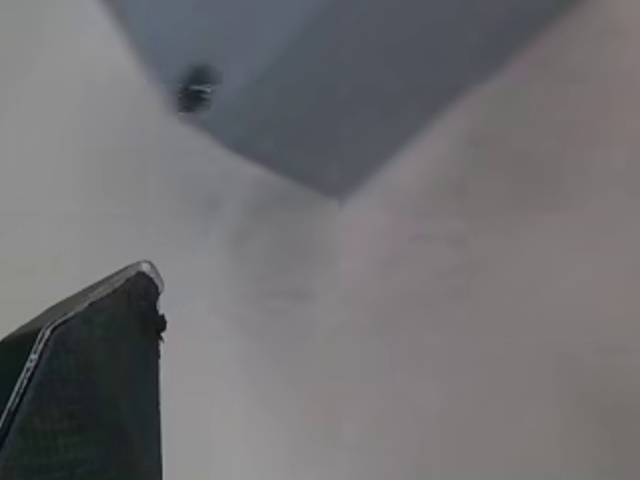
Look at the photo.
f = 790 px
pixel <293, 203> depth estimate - 0.161 m
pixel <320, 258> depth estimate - 0.158 m
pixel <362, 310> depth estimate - 0.153 m
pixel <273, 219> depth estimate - 0.161 m
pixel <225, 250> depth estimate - 0.161 m
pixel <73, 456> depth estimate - 0.078 m
